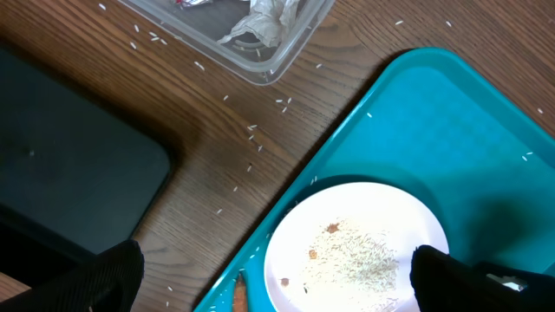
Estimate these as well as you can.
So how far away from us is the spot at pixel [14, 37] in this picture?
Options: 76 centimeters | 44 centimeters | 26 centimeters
26 centimeters
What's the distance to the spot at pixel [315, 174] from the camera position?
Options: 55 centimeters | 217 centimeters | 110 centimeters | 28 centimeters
28 centimeters
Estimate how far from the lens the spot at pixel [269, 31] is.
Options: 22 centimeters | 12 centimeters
22 centimeters
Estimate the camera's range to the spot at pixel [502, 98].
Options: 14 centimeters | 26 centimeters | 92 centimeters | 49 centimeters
26 centimeters
